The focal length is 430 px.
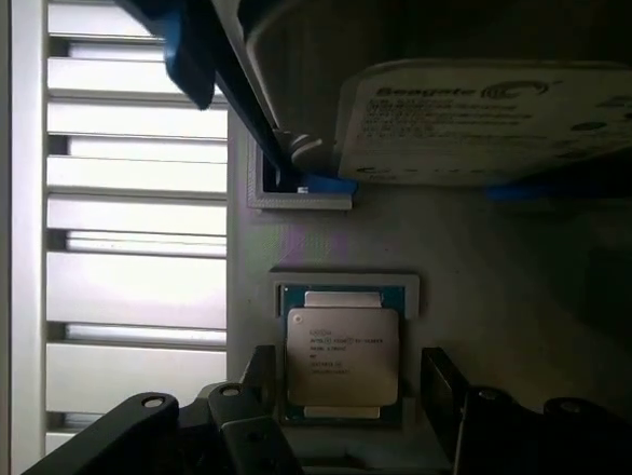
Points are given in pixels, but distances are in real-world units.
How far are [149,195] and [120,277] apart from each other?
3.7cm

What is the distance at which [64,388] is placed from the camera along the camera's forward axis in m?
0.18

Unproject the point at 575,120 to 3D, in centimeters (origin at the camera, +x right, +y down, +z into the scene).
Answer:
(4.2, -1.9, 6.9)

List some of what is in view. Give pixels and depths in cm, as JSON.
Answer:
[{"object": "cpu", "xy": [342, 353], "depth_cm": 15.9}]

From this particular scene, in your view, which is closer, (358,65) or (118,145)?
(358,65)

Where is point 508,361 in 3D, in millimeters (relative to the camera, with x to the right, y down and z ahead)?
(77, 50, 170)

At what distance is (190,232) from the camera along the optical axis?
0.579ft

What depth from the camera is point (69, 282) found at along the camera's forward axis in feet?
0.59

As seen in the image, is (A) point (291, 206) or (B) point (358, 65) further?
(A) point (291, 206)

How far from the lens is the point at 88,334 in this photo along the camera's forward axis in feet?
0.60

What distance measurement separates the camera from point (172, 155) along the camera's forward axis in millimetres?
176

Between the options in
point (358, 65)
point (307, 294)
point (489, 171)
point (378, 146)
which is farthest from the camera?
point (307, 294)

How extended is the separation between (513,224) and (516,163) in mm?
64

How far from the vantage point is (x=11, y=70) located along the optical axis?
0.18m

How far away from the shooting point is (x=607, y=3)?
3.7 cm

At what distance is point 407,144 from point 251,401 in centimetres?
6.9

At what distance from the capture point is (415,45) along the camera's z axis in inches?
1.71

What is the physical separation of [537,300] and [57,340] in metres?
0.20
